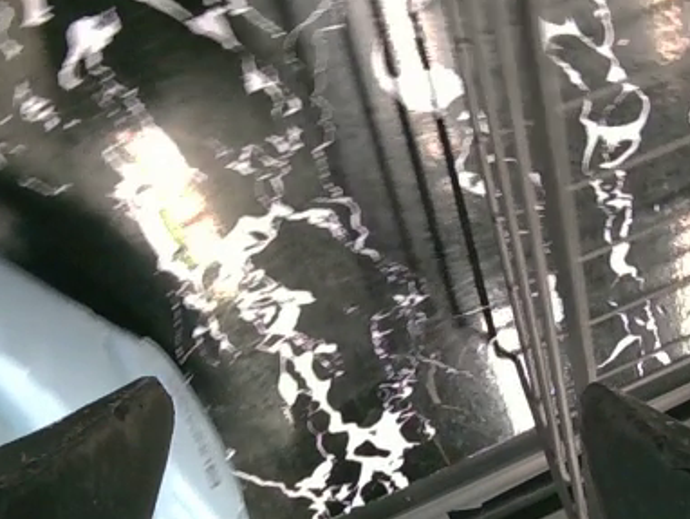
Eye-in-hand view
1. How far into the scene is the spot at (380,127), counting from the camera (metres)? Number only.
0.24
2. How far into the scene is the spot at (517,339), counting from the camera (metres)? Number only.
0.30
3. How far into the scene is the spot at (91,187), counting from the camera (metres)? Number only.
0.23
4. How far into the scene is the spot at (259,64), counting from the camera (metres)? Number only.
0.22
